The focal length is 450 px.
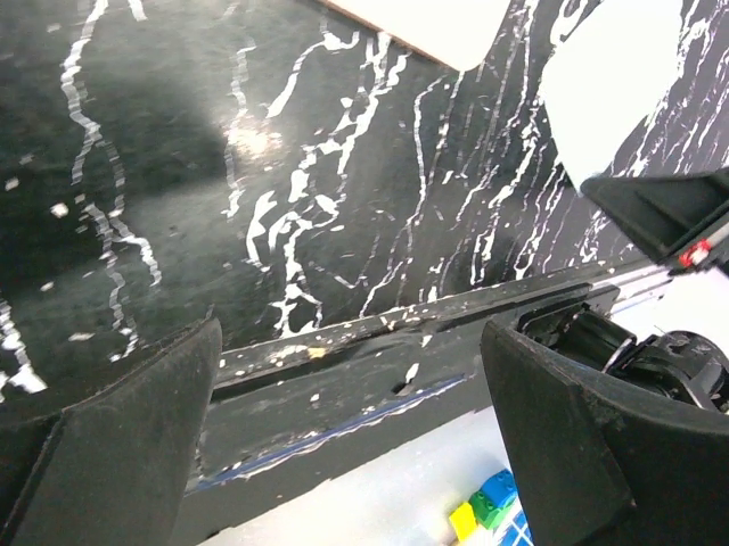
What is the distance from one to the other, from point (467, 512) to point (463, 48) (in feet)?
1.861

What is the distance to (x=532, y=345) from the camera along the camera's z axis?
11.6cm

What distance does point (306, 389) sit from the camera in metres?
0.286

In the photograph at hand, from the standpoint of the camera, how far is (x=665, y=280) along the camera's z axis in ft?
2.124

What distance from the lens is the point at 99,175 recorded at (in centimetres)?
15.4

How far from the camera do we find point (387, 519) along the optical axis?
45.9cm

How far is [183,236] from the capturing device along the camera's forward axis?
183 mm

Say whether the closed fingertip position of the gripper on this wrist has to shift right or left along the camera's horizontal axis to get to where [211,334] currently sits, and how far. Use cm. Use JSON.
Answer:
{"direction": "left", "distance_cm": 4.4}

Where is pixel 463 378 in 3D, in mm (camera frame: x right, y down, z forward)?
(97, 92, 403)

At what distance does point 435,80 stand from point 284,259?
0.117 m

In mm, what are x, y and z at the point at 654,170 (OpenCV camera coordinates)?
(292, -104, 432)

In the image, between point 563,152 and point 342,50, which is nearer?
point 342,50

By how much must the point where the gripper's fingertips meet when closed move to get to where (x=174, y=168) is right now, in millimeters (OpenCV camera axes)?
(-67, -59, 19)

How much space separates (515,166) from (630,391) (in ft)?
0.770

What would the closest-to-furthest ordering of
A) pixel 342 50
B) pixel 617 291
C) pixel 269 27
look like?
pixel 269 27 → pixel 342 50 → pixel 617 291

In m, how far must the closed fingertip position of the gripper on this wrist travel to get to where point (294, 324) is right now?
0.102

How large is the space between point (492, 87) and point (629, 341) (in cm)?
31.1

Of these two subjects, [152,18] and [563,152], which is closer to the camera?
[152,18]

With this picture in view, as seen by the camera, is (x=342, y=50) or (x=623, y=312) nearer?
(x=342, y=50)

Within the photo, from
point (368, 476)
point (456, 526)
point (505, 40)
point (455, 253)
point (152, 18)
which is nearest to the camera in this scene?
point (152, 18)

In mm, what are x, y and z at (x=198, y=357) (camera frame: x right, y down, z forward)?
(-46, 24, 129)

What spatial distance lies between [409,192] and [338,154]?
0.056 meters

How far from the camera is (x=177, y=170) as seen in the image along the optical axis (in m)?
0.169

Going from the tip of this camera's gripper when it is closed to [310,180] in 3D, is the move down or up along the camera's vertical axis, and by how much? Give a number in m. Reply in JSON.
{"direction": "up", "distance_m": 0.063}

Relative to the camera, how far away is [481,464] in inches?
21.72

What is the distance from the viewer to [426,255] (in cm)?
28.6

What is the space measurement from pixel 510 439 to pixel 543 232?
0.275 m
